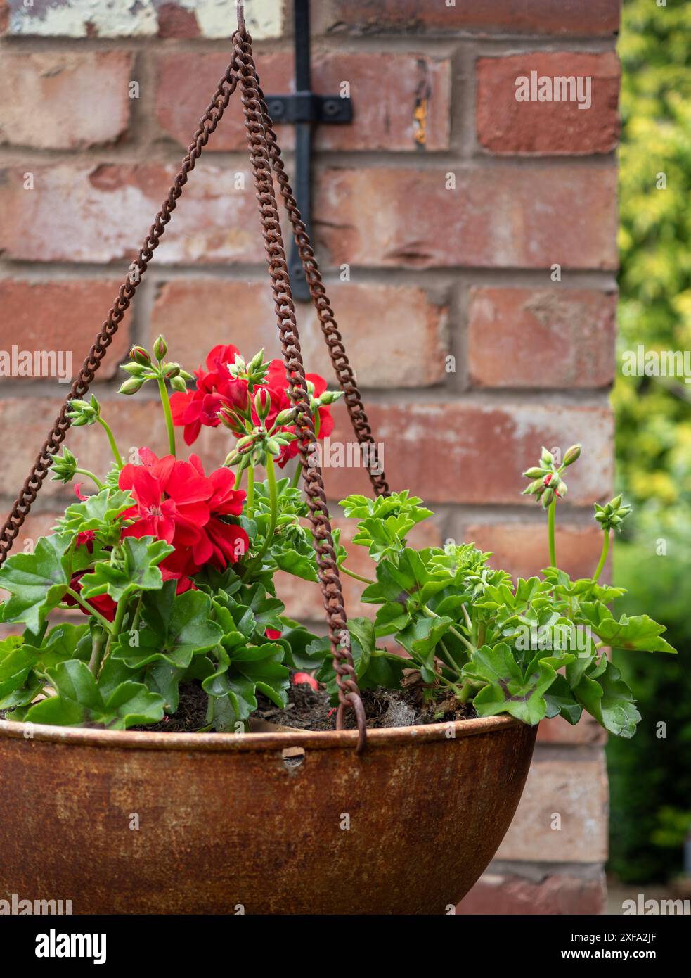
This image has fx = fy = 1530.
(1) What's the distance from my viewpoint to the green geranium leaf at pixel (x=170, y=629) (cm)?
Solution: 85.7 centimeters
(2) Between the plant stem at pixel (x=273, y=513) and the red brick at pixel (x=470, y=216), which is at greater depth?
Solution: the red brick
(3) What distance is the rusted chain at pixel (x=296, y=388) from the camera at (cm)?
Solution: 86.0 centimeters
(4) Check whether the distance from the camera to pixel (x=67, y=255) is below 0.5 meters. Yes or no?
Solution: no
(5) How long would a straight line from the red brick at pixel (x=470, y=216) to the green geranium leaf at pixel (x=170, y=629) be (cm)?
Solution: 55.5 centimeters
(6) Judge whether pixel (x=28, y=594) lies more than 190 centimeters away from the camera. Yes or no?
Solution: no
